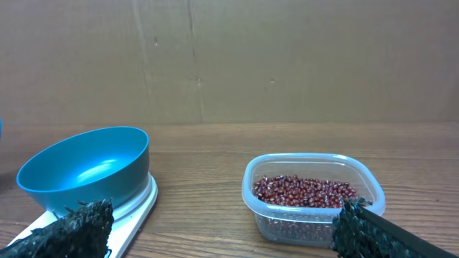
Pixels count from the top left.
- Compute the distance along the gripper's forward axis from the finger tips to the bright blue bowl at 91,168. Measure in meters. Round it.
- 0.26 meters ahead.
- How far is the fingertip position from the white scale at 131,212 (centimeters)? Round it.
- Something like 28 centimeters.
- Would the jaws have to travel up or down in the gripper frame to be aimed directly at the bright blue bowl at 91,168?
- It's down in the gripper's frame.
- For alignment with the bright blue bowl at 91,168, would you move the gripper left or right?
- Looks like left.
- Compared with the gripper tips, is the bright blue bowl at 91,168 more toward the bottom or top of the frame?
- The bright blue bowl at 91,168 is closer to the top edge than the gripper tips.
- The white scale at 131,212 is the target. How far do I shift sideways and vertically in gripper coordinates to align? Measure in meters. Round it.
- Shift 0.14 meters to the left and 0.17 meters down.
